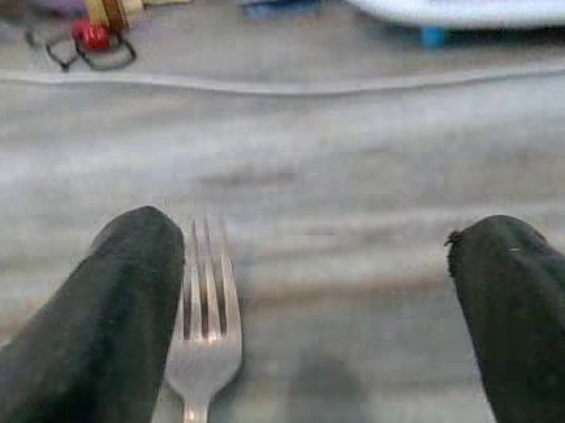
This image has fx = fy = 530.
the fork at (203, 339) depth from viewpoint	16.3 cm
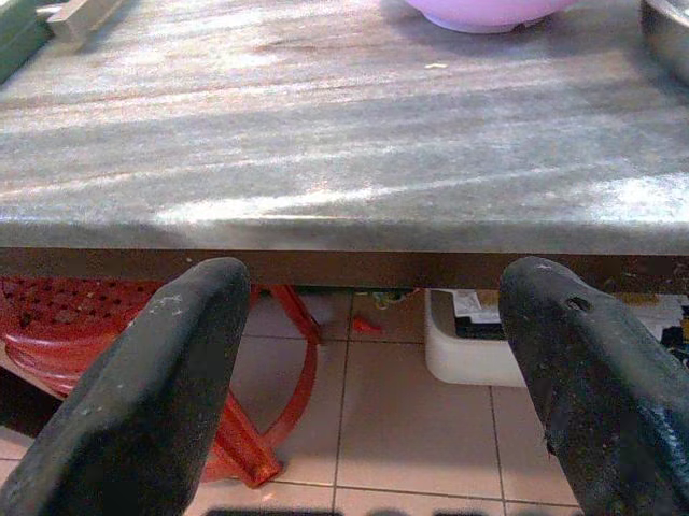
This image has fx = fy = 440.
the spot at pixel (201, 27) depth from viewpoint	24.6 cm
